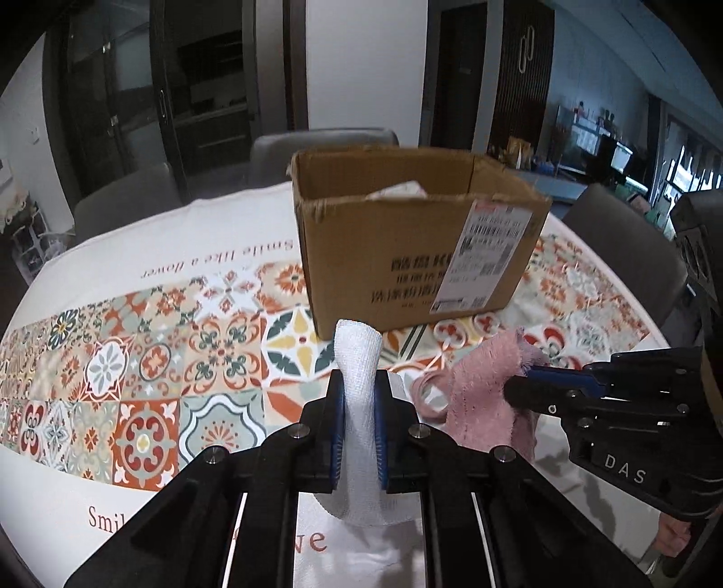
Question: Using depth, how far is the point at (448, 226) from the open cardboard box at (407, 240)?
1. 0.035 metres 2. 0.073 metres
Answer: 1

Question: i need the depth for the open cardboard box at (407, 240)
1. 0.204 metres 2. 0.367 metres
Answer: 1

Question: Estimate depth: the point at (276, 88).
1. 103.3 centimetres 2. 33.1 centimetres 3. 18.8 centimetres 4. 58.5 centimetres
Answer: 1

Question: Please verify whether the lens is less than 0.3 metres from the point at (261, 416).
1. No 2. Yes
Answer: 2

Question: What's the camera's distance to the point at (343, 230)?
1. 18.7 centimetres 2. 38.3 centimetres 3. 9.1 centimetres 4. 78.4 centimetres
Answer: 1

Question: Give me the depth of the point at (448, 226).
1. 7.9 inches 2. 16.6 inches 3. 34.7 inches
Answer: 1

